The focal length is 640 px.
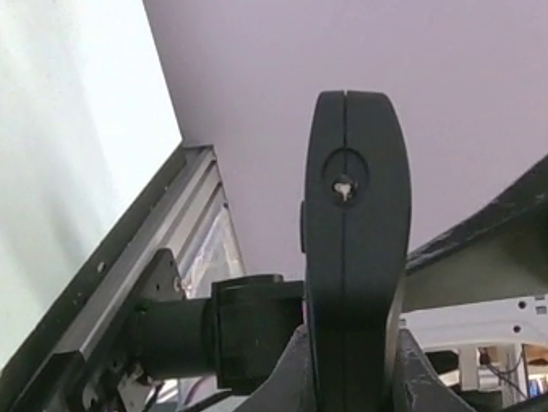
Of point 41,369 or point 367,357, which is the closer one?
point 367,357

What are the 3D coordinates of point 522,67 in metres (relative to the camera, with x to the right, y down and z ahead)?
(0.268, -0.150, 0.662)

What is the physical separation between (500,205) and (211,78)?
603mm

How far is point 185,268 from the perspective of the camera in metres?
0.64

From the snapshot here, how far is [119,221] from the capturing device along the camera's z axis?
544 millimetres

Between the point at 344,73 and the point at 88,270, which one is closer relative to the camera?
the point at 88,270

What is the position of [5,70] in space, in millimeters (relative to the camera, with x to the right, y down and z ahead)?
(-162, -82, 417)

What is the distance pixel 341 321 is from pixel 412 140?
0.67m

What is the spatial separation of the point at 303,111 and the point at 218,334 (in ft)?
1.12

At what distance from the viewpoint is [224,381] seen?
46.0 centimetres

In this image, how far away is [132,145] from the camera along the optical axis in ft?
1.90

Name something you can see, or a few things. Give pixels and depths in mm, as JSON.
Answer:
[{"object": "remote", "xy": [354, 206], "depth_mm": 81}]

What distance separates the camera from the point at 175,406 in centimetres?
56.5

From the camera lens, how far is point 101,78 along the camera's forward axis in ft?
1.77

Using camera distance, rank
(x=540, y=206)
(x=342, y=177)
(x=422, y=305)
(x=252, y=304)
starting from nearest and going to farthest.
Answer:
(x=342, y=177) → (x=540, y=206) → (x=422, y=305) → (x=252, y=304)

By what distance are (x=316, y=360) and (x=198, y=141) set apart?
0.70 m

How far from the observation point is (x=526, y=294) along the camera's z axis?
7.69 inches

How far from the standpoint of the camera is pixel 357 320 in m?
0.08
